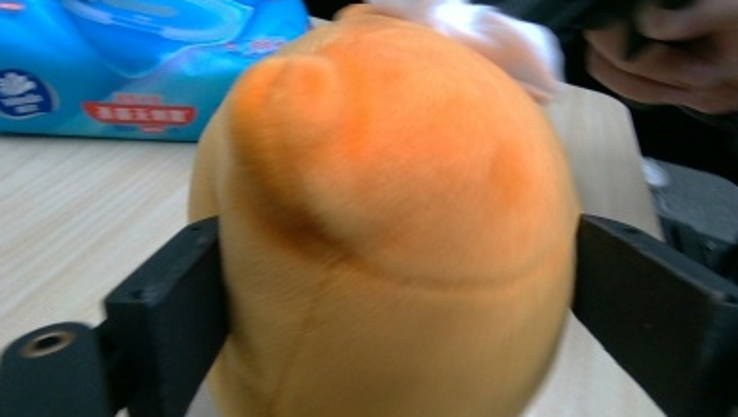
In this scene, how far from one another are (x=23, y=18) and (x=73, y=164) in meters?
0.08

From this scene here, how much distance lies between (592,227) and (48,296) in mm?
209

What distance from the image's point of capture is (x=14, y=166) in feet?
0.76

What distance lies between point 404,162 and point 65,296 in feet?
0.60

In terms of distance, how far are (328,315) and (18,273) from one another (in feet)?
0.62

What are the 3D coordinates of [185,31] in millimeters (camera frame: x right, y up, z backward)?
(-110, 106, -246)

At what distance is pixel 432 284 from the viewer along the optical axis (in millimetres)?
68

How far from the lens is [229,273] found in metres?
0.08

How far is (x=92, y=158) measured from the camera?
0.24m

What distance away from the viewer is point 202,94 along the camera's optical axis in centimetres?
23.9

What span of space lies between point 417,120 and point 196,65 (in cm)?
20.5

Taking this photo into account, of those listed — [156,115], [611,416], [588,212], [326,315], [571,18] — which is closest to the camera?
[326,315]

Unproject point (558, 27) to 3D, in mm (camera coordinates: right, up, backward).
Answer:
(58, 55, -126)

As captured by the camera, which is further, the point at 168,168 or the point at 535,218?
the point at 168,168

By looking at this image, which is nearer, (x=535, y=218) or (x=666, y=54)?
(x=535, y=218)

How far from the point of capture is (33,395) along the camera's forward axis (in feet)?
0.16

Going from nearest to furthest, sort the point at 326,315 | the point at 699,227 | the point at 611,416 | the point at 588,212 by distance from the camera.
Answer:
the point at 326,315
the point at 611,416
the point at 588,212
the point at 699,227

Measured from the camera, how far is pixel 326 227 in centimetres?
6.6

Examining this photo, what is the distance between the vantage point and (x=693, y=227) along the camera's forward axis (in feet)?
4.54

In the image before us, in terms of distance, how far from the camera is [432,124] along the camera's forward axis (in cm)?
7.0

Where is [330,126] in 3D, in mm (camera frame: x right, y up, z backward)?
(-6, 13, -67)

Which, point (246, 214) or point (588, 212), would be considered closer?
point (246, 214)
